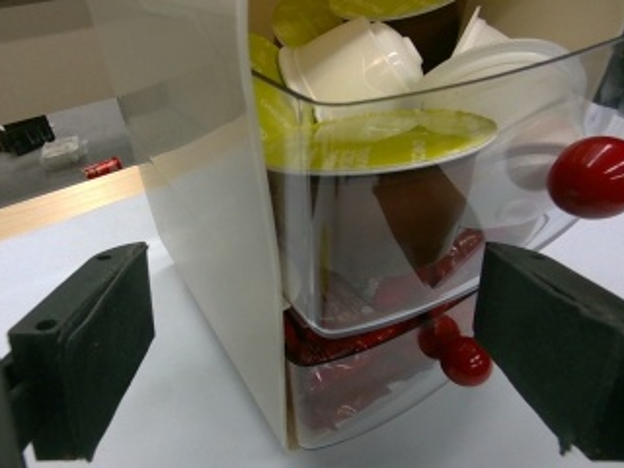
(1) Checking: how far is the point at x=535, y=422 from my camera right now? Reply in plain English.
Solution: The range from the camera to the point at x=535, y=422 is 19.4 cm.
(2) Compare the depth of the point at x=125, y=67 and the point at x=429, y=441. Which is farther? Reply in plain English.
Solution: Measured from the camera, the farther of the point at x=125, y=67 and the point at x=429, y=441 is the point at x=429, y=441.
(3) In this picture, how far from the camera is the point at x=131, y=104? Reply in plain English.
Solution: The depth of the point at x=131, y=104 is 17.0 cm.
(4) Given the point at x=141, y=39 and the point at x=71, y=34, return the one closer to the camera. Reply in plain English.
Solution: Between the point at x=141, y=39 and the point at x=71, y=34, the one more in the foreground is the point at x=141, y=39.
(5) Work out how far the point at x=178, y=342 is from the camera's viewpoint. Reply in plain English.
Solution: The point at x=178, y=342 lies at roughly 22.6 cm from the camera.
